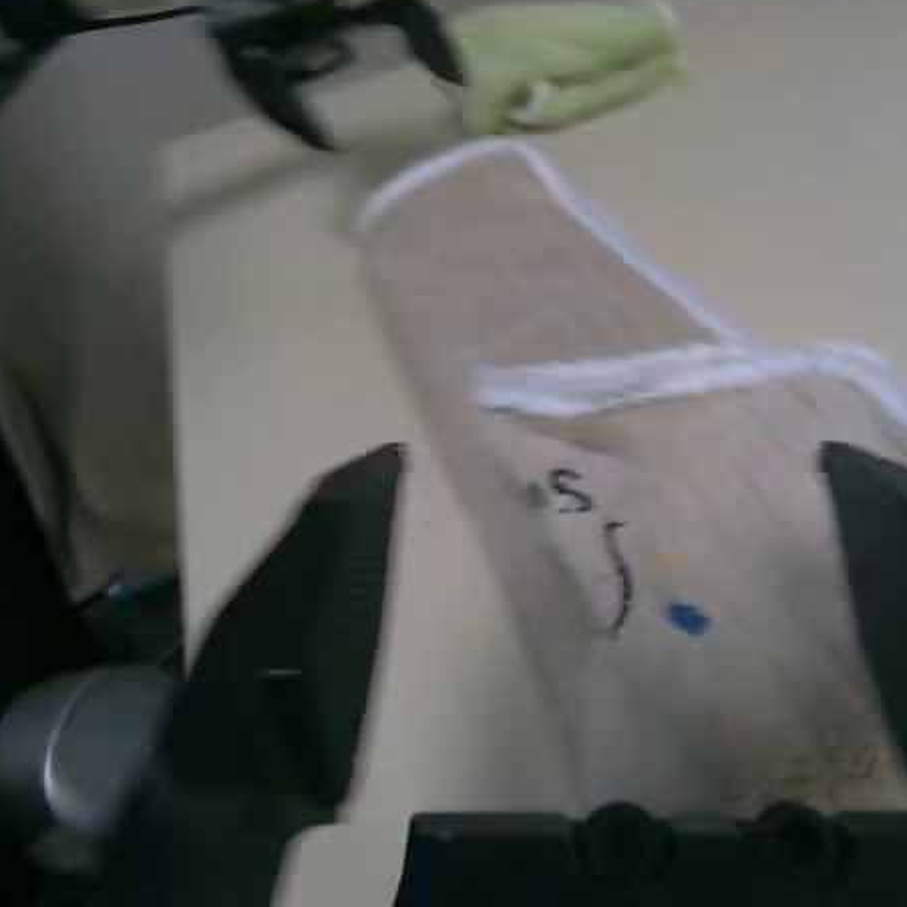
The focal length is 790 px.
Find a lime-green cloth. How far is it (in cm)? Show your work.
Location: (548, 63)
Edges: (562, 2), (575, 122)
Apparent size = √((575 - 562)² + (122 - 2)²) = 121 px
Real size ≈ 7.7 cm
Depth = focal length · real size / apparent size = 790 · 7.7 / 121 = 50.3 cm
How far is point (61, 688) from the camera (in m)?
0.390
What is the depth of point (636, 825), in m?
0.065
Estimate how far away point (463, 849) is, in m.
0.064
